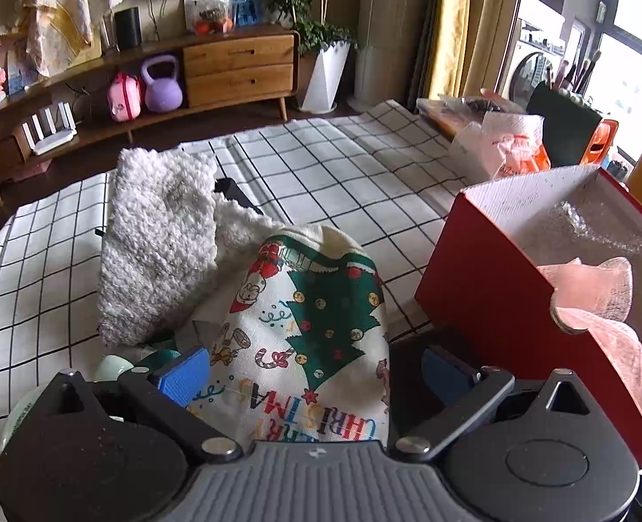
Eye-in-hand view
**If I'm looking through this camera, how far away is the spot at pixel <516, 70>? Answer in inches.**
about 55.5 inches

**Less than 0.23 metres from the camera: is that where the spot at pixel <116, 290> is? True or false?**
true

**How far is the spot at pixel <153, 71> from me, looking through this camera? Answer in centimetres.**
about 113.8 centimetres

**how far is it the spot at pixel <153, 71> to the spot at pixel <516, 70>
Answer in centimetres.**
about 187.9 centimetres

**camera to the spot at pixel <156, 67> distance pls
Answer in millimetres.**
about 1131 millimetres

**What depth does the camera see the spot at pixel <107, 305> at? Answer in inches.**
about 7.3 inches

